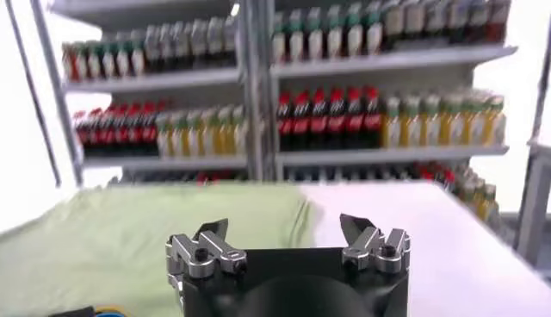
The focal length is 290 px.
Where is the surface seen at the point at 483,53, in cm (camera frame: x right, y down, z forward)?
(54.2, -28.6, 74.9)

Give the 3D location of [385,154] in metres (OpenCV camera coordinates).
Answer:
(0.302, -0.021, 0.807)

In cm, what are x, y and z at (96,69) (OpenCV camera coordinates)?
(-60.6, -30.8, 94.3)

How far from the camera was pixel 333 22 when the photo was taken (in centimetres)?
79.2

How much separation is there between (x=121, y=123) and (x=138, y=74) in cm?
17.4

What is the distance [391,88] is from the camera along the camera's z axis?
998 millimetres

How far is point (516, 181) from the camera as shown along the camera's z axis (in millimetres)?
1166

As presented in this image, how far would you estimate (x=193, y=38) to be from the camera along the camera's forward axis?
884 mm

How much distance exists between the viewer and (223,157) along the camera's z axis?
0.855 m

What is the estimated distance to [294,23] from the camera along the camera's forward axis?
80.7cm

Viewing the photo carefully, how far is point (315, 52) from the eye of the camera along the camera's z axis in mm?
813

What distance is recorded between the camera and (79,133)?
93.0cm

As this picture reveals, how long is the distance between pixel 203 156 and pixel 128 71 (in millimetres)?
400

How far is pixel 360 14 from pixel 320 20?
0.361ft

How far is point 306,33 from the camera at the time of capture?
2.666ft
